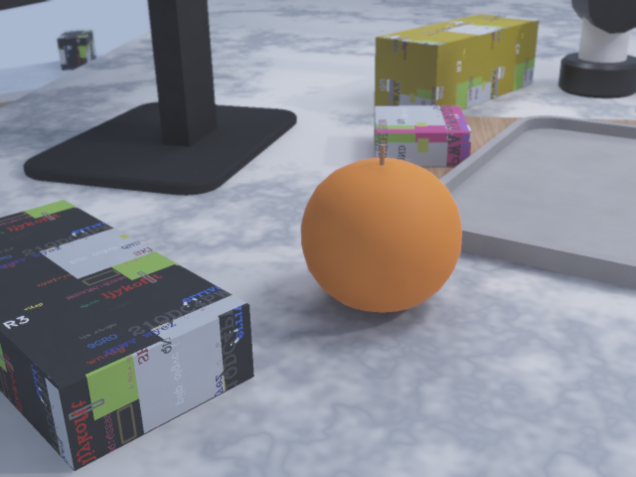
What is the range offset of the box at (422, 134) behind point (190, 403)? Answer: 26.4 cm.
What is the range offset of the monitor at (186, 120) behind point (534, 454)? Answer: 32.4 cm.
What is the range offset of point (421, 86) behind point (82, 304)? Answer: 38.7 cm.
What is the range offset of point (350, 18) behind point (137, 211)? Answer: 82.1 cm.
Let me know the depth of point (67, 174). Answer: 56.5 cm.
